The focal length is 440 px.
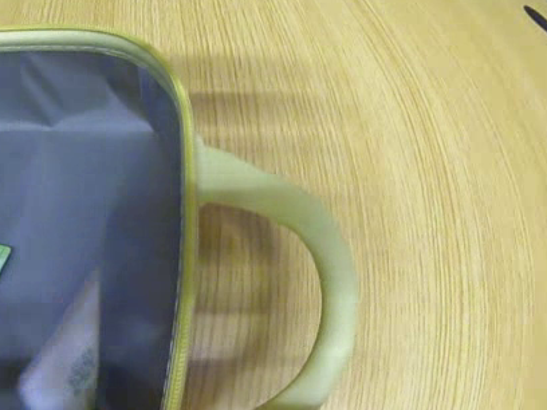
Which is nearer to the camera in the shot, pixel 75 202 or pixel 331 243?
pixel 331 243

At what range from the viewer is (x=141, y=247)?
0.207 meters

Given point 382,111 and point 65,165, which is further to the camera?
point 382,111

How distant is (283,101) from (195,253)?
0.164 m

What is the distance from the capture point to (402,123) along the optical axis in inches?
11.83

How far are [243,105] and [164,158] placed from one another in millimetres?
77

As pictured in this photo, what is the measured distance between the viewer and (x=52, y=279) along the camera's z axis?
19.3cm

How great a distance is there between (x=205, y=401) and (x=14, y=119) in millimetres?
215

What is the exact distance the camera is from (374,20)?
348 millimetres

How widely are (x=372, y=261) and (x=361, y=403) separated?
0.287ft

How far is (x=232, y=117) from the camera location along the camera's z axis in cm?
27.0

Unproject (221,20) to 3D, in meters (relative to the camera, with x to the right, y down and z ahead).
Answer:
(-0.024, -0.157, 0.308)

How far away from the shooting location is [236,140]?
263 millimetres

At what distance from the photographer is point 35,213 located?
205mm

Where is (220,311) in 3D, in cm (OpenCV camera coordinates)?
(-2.6, 6.2, 22.1)

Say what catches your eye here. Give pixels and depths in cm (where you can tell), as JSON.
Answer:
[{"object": "table", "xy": [459, 215]}, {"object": "suitcase handle", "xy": [341, 282], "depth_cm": 16.8}, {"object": "pale green suitcase", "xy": [178, 148]}]

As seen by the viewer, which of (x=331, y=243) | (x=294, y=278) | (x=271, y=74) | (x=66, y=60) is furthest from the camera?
(x=271, y=74)

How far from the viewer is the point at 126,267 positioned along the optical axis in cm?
20.2
